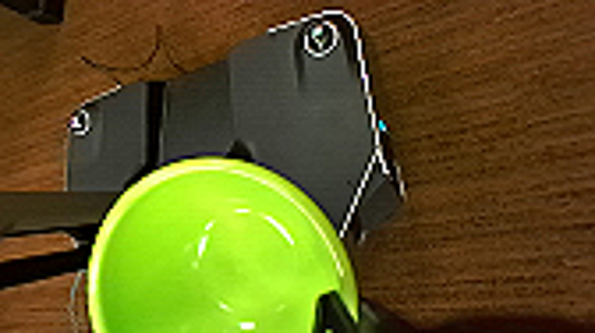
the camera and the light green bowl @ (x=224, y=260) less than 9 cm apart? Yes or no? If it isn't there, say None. No
